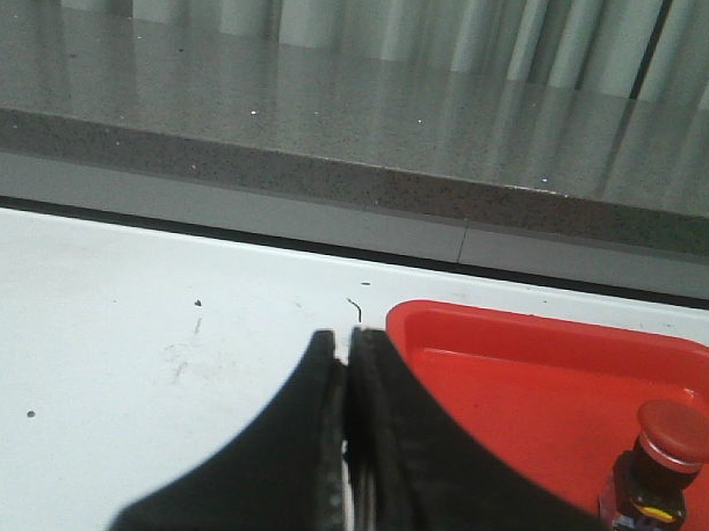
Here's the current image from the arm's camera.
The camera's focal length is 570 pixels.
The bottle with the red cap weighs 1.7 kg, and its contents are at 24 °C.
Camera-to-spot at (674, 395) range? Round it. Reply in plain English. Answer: Maybe 43 cm.
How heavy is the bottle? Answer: The bottle weighs 1.7 kg.
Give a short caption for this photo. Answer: Gripper above a white work surface
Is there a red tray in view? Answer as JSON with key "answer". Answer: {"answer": "yes"}
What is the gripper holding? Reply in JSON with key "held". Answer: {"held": null}
